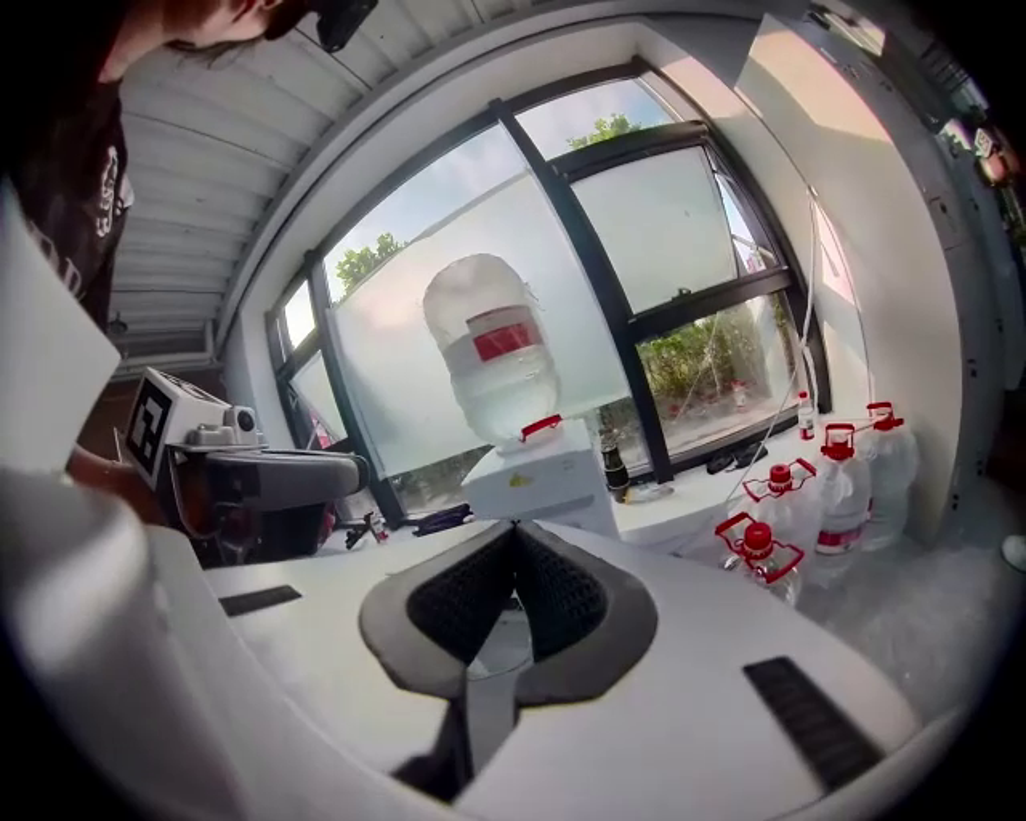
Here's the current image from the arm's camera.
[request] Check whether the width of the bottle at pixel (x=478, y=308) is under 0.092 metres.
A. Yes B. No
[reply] B. No
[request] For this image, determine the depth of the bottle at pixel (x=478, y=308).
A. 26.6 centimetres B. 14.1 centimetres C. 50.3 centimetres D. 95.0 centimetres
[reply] C. 50.3 centimetres
